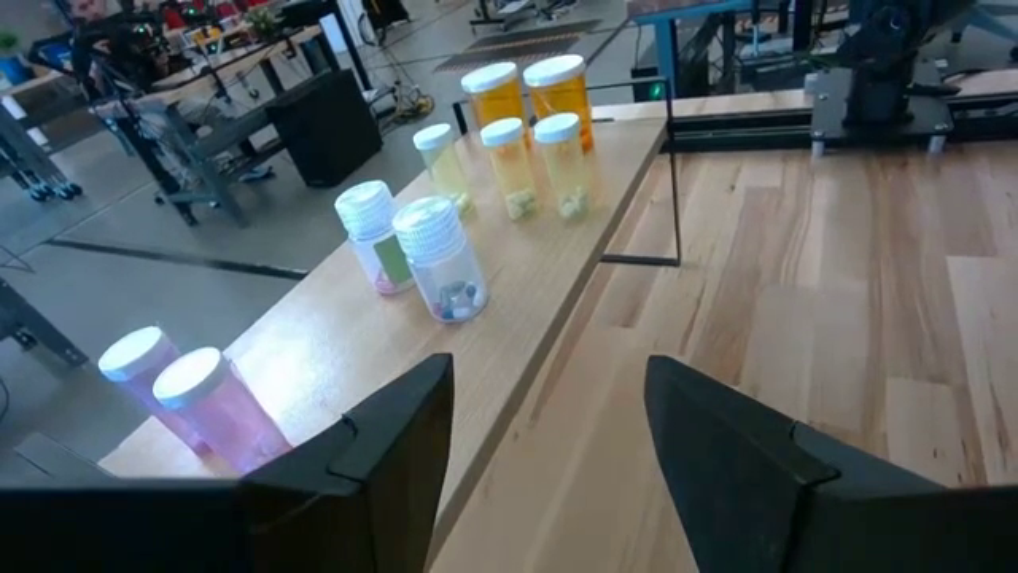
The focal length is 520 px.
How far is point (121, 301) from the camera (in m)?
2.602
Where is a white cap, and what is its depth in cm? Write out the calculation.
Location: (560, 69)
Edges: (523, 78), (582, 63)
Size in the image = √((582 - 523)² + (78 - 63)²) = 61 px
True size ≈ 4.3 cm
Depth = focal length · true size / size in the image = 520 · 4.3 / 61 = 36.7 cm
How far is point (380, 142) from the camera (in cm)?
341.3
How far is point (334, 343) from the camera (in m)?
0.289
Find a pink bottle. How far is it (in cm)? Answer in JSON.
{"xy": [199, 389], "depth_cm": 18.5}
